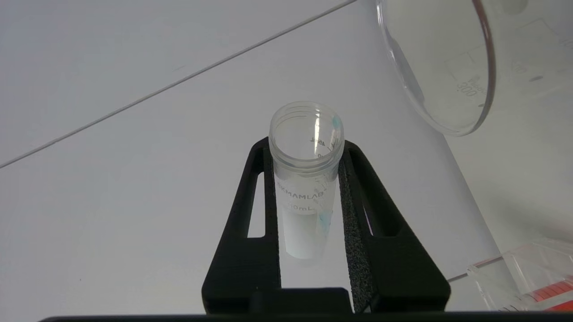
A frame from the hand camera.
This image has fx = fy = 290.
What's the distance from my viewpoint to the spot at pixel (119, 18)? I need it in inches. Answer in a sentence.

The camera is separated from the spot at pixel (119, 18) by 18.7 inches.

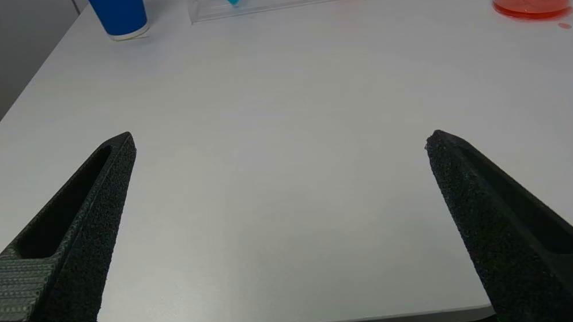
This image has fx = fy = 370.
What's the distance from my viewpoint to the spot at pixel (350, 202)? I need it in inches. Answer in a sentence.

The camera is separated from the spot at pixel (350, 202) by 10.4 inches.

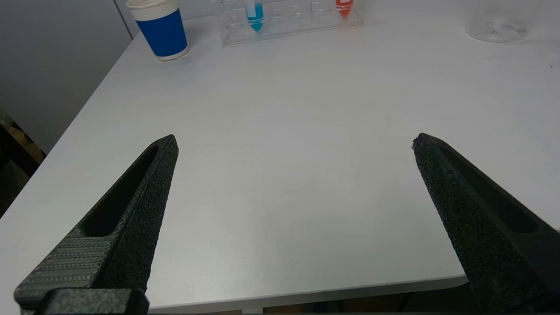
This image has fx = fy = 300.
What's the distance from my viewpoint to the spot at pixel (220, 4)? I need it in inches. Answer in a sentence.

The camera is separated from the spot at pixel (220, 4) by 19.1 inches.

